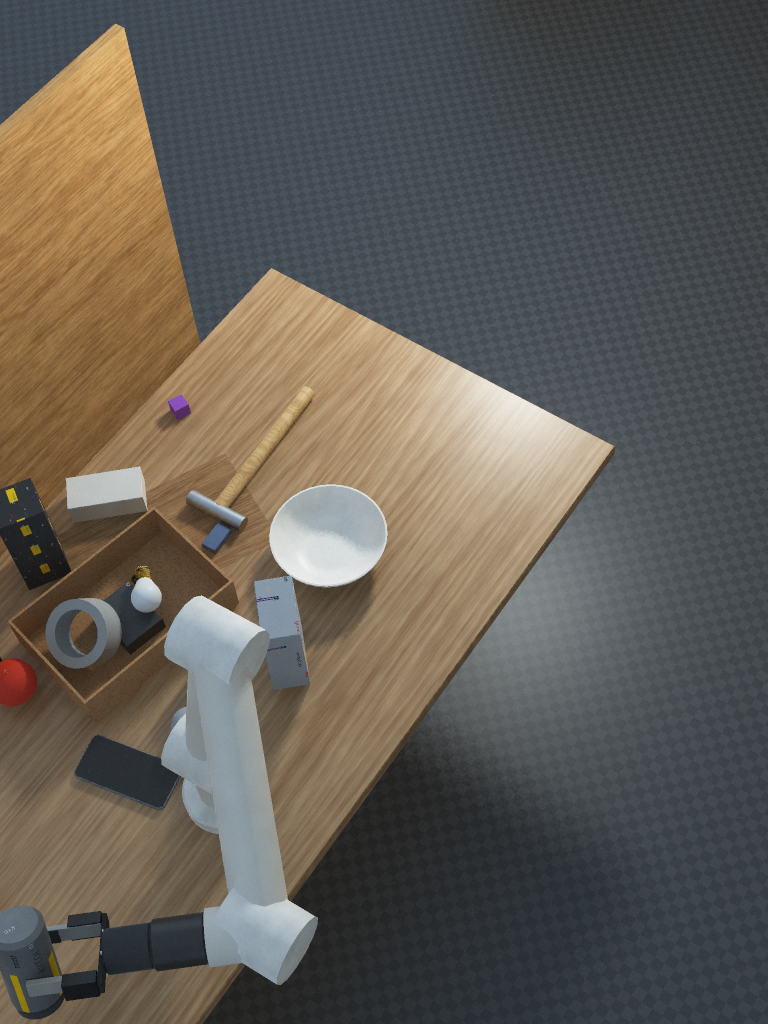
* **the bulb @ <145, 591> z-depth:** 2.25 metres
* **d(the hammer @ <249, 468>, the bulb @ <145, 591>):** 0.31 metres
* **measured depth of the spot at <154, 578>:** 2.36 metres
